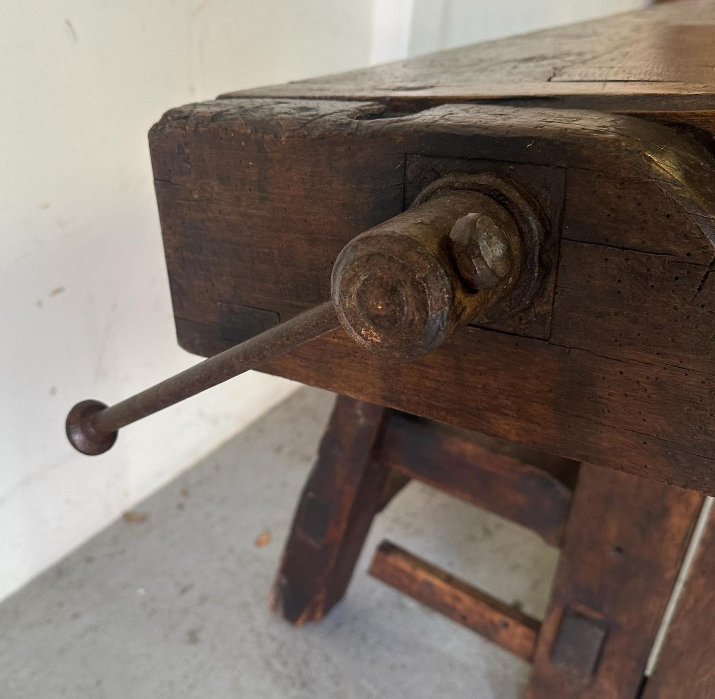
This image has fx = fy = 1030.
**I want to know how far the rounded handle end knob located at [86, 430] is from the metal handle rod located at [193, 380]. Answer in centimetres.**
12.9 cm.

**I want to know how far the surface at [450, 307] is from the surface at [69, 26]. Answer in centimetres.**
73.3 cm.

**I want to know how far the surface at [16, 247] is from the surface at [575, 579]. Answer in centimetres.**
70.9 cm.

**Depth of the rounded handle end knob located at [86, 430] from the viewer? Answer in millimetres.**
820 mm.

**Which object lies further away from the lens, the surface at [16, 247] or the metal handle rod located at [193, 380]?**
The surface at [16, 247].

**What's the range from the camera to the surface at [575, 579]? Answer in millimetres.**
1061 mm.

